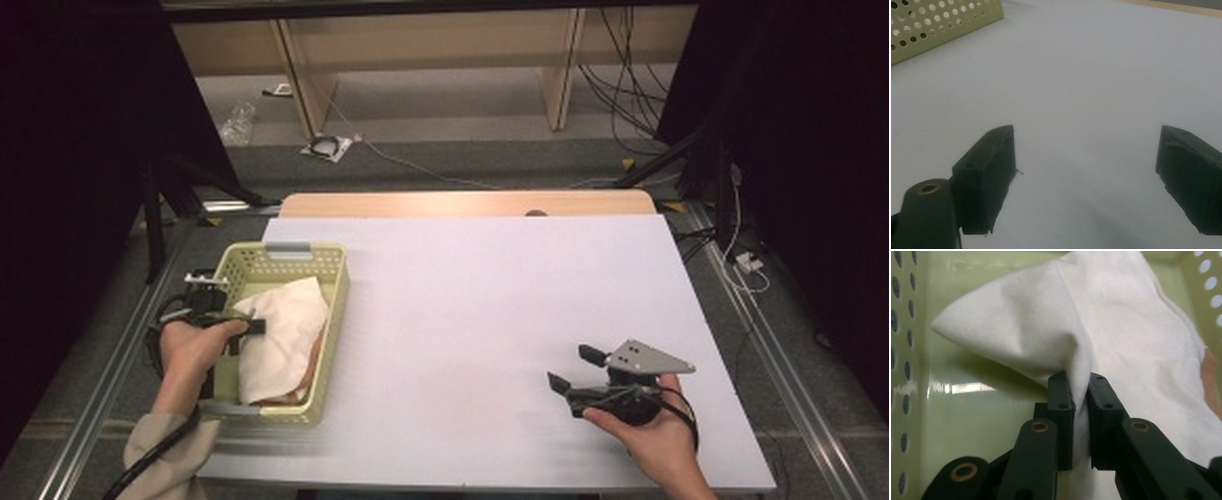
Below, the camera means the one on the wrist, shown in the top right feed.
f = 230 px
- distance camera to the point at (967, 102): 25cm
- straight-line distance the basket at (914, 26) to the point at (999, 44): 12cm
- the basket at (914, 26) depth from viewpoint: 33cm
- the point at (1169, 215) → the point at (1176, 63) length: 19cm
